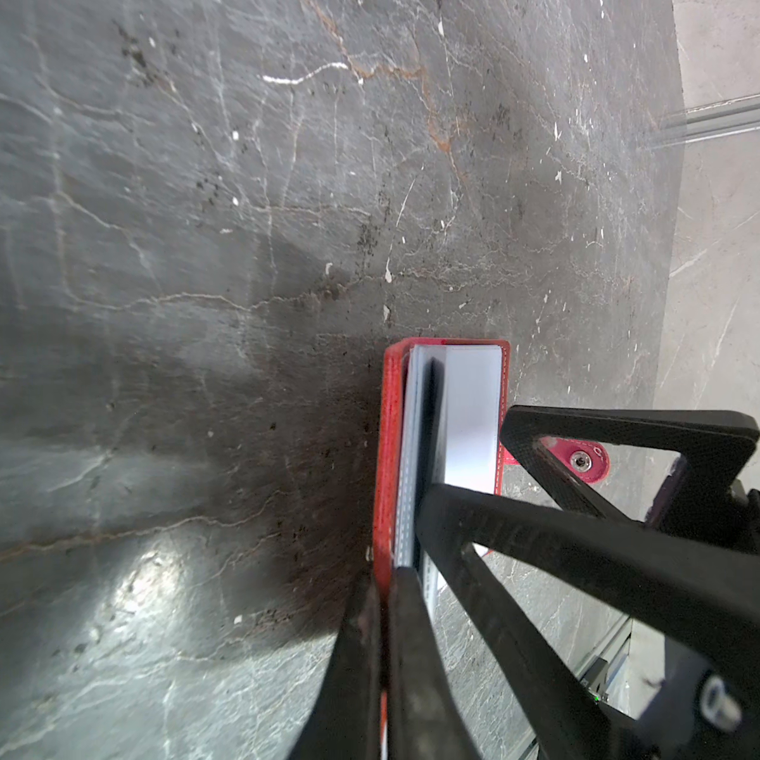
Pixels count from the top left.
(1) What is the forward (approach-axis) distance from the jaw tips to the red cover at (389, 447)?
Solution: approx. 2 centimetres
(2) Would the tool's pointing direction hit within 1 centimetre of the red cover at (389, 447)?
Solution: no
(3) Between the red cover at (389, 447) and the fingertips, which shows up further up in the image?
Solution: the red cover at (389, 447)
